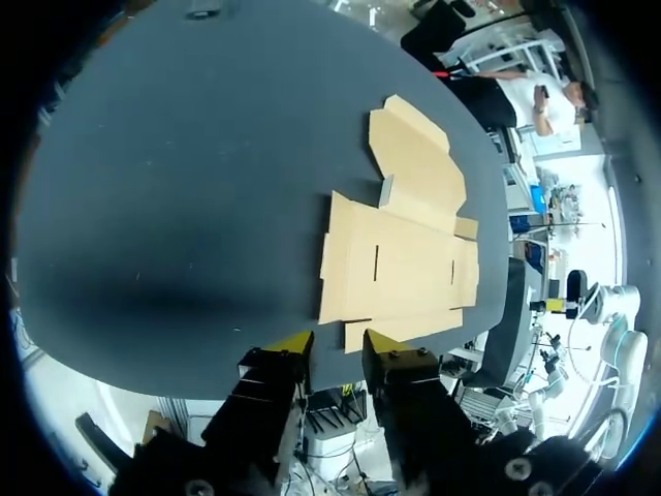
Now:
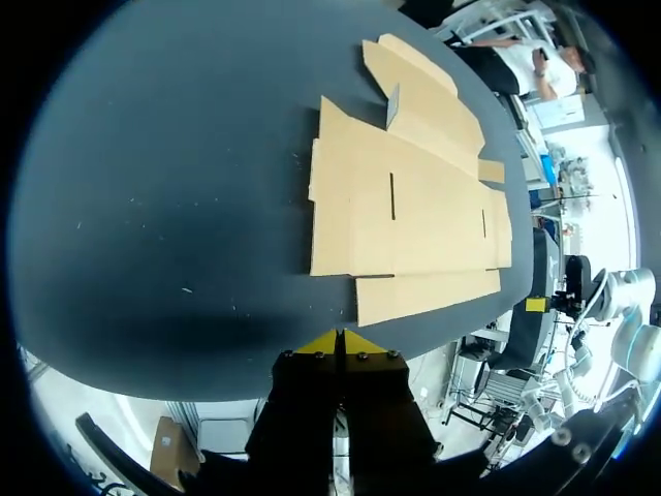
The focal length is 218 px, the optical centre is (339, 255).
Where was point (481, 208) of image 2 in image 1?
[452, 259]
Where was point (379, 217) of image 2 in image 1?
[365, 280]
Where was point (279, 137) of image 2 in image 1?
[299, 224]
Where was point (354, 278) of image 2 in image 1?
[344, 322]
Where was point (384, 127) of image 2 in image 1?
[377, 206]
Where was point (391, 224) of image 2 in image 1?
[373, 284]
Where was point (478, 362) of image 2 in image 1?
[454, 379]
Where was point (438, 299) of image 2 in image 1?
[404, 334]
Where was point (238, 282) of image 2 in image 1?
[271, 326]
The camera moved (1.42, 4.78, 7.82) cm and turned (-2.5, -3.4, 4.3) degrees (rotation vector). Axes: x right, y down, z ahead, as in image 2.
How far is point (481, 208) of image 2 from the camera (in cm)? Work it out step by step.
In image 1: (452, 259)
Lens distortion: too large to triangulate
Depth by eye: about 27.8 cm
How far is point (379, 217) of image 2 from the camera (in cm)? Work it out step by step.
In image 1: (365, 280)
Lens distortion: small
Corrected for the turn = (365, 280) rotated by (2.5, 3.4, -4.3) degrees = (380, 268)
Disparity in y = 268 - 217 = 51 px
Pixels from centre = 268 - 255 = 13 px
Depth = (focal length * move down - pixels from centre * move ahead) / disparity = (218 * 4.78 - 13 * 7.82) / 51 = (1042.04 - 101.66) / 51 = 940.38 / 51 = 18.4 cm
